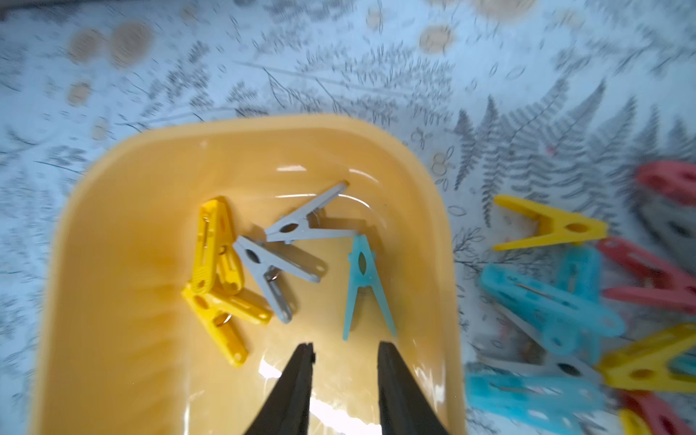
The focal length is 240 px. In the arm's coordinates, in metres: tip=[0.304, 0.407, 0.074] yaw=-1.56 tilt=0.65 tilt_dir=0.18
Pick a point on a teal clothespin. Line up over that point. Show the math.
Teal clothespin: pixel (364, 278)
Spot straight below the gripper: (356, 325)
Gap right in the picture: about 0.005 m
Gap up in the picture: about 0.025 m
Picture right, in the arm's axes = (cos(yaw), sin(yaw)) = (cos(-1.56), sin(-1.56)) = (0.011, -1.000)
Picture up, in the arm's axes = (-sin(yaw), cos(yaw)) = (1.000, 0.011)
Move = gap right * picture right + gap up * picture up = 0.005 * (0.011, -1.000) + 0.025 * (1.000, 0.011) = (0.025, -0.005) m
Goal = tip + move = (0.304, 0.407) + (0.025, -0.005) = (0.329, 0.402) m
Distance to move = sqrt(0.025^2 + (-0.005)^2) = 0.025 m
Lined up already (within 0.02 m)? 0.025 >= 0.02, so no
